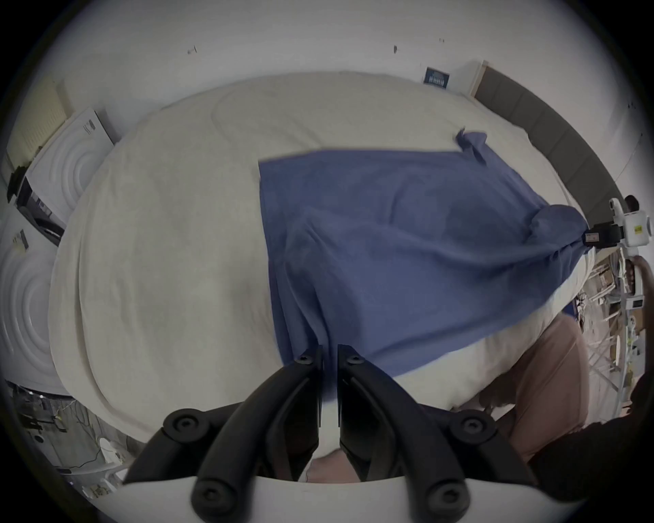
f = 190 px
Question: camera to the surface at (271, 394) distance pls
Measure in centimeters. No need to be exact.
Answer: About 6 centimeters.

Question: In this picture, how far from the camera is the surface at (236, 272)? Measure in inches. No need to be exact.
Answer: About 8 inches.

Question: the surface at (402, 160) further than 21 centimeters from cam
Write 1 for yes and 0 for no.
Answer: 1

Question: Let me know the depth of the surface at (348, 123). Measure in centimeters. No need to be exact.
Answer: About 35 centimeters.

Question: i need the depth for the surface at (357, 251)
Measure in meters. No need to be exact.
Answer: About 0.22 meters.

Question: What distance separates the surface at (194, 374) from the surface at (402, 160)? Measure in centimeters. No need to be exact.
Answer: About 43 centimeters.

